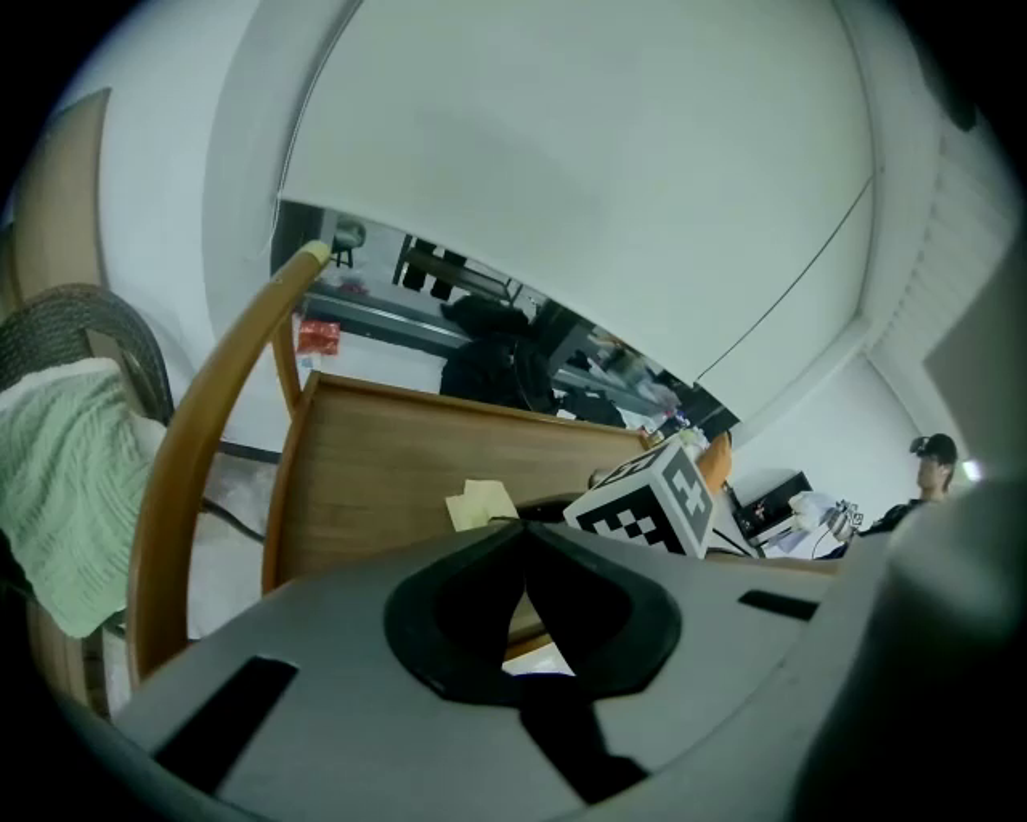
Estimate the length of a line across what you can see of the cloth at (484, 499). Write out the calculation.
Real size ~ 6.5 cm
Edge pixels: (448, 509), (507, 494)
Size in the image = sqrt((507 - 448)**2 + (509 - 494)**2) = 61 px
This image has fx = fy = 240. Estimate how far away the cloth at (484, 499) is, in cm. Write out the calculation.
Distance from the camera = focal length * real size / size in the image = 240 * 6.5 / 61 = 25.6 cm
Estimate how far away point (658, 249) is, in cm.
56.0
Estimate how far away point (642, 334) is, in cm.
79.6
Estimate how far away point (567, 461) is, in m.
0.378
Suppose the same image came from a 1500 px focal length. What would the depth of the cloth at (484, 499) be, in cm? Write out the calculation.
Distance from the camera = focal length * real size / size in the image = 1500 * 6.5 / 61 = 159.8 cm
